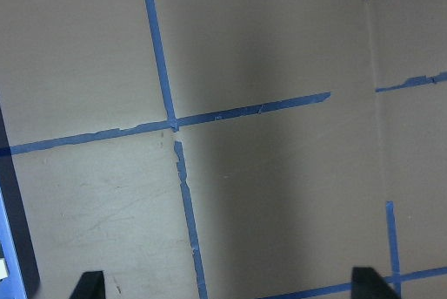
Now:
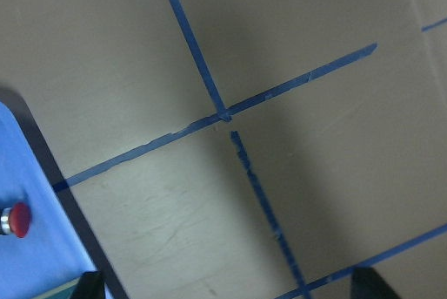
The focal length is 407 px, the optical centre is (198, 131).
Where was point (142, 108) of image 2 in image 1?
[97, 98]
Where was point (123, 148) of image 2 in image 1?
[70, 131]
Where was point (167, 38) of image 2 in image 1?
[135, 40]
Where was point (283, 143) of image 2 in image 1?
[222, 165]
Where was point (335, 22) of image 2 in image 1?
[294, 64]
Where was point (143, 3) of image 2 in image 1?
[121, 3]
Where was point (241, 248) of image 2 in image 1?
[159, 255]
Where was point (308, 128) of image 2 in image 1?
[248, 157]
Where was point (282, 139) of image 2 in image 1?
[221, 160]
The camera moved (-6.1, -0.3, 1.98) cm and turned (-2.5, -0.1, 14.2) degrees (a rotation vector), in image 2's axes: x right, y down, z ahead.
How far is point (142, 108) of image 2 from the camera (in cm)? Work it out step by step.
Match in image 1: (97, 98)
Lens distortion: small
Without the rotation = (97, 98) rotated by (2.5, 0.1, -14.2) degrees = (90, 106)
Parallax in x = 90 - 142 = -52 px
Pixels from centre = 90 - 198 = -108 px
Depth = (focal length · move right - pixels from centre · move ahead) / parallax = (407 · (-6.1) - (-108) · 1.98) / (-52) = (-2482.7 - (-213.84)) / (-52) = -2268.86 / (-52) = 43.6 cm
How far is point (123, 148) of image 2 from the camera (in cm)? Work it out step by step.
Match in image 1: (70, 131)
Lens distortion: small
Without the rotation = (70, 131) rotated by (2.5, 0.1, -14.2) degrees = (73, 145)
Parallax in x = 73 - 123 = -50 px
Pixels from centre = 73 - 198 = -125 px
Depth = (focal length · move right - pixels from centre · move ahead) / parallax = (407 · (-6.1) - (-125) · 1.98) / (-50) = (-2482.7 - (-247.5)) / (-50) = -2235.2 / (-50) = 44.7 cm
